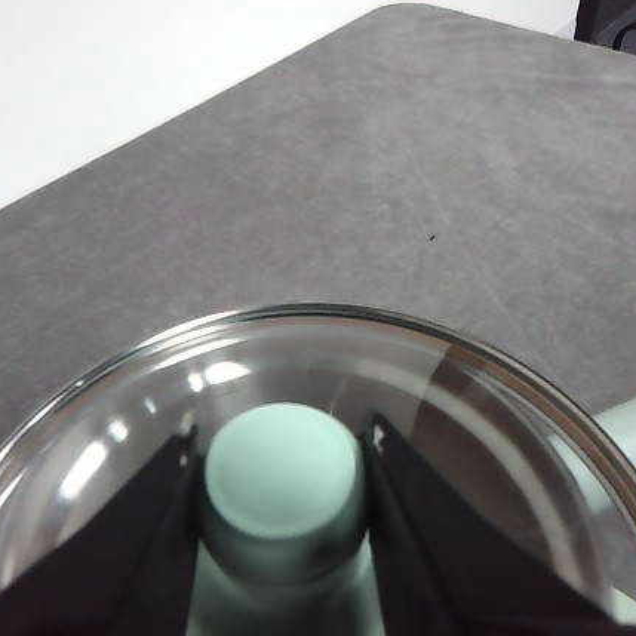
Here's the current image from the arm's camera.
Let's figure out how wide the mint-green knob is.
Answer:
2.4 cm
